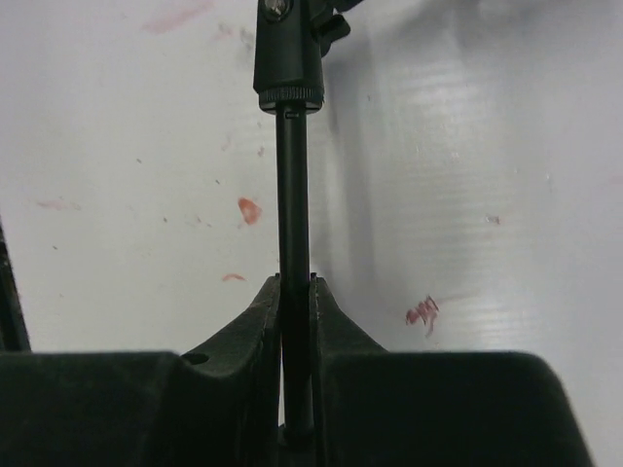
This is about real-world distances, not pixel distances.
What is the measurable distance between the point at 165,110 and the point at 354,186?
10.0 cm

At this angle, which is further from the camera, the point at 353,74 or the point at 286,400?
the point at 353,74

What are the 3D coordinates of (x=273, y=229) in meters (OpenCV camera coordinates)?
(-0.019, -0.003, 0.180)

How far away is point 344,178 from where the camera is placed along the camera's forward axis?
0.168 m

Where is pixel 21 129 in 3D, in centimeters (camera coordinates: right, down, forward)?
(-16.1, -5.8, 20.8)

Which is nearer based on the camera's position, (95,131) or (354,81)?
(354,81)

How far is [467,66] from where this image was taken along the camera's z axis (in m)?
0.149

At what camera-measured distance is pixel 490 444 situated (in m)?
0.029

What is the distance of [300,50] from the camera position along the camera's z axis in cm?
12.6

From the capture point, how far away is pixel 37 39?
7.75 inches

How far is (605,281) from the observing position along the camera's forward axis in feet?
0.488

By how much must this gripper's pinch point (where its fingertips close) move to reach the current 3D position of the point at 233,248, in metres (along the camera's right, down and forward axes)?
(-0.033, -0.013, 0.038)

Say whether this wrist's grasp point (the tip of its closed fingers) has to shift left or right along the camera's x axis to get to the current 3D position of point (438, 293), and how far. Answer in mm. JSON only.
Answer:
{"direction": "right", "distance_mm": 60}

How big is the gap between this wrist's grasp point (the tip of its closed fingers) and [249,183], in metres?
0.059

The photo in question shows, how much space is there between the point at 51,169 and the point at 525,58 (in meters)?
0.236

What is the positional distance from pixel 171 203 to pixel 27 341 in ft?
0.455

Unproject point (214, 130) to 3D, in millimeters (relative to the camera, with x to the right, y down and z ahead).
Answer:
(-47, -49, 180)

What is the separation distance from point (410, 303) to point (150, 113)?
15.4cm

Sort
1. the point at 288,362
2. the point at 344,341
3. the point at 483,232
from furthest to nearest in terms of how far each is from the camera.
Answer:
1. the point at 483,232
2. the point at 288,362
3. the point at 344,341

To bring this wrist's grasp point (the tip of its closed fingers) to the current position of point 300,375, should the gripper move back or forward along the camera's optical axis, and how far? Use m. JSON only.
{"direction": "back", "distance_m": 0.020}

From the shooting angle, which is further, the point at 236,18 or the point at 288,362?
the point at 236,18

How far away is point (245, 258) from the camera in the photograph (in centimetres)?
18.6

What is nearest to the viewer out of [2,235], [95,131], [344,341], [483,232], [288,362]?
[344,341]

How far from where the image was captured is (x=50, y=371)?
0.034 meters

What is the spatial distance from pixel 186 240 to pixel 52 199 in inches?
3.40

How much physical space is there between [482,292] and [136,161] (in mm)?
176

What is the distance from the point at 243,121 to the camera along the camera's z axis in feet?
0.577
